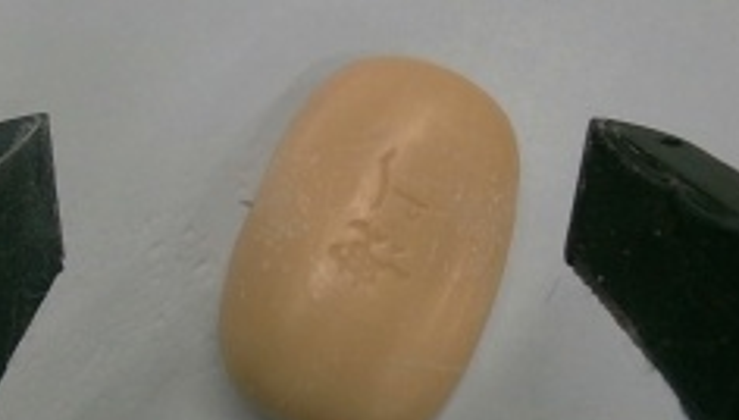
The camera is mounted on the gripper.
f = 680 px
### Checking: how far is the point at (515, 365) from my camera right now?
The scene depth at the point at (515, 365) is 0.173 meters.

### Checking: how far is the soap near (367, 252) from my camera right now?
The scene depth at the soap near (367, 252) is 0.145 meters.

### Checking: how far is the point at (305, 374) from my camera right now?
The scene depth at the point at (305, 374) is 0.141 meters.

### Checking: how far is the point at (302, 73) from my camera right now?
The scene depth at the point at (302, 73) is 0.185 meters.

